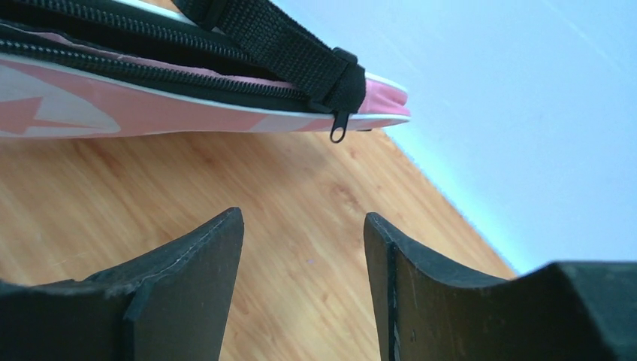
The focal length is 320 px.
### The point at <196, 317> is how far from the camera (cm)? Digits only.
9.2

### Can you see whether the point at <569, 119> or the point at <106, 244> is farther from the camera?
point at <569, 119>

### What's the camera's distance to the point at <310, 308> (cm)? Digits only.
29.4

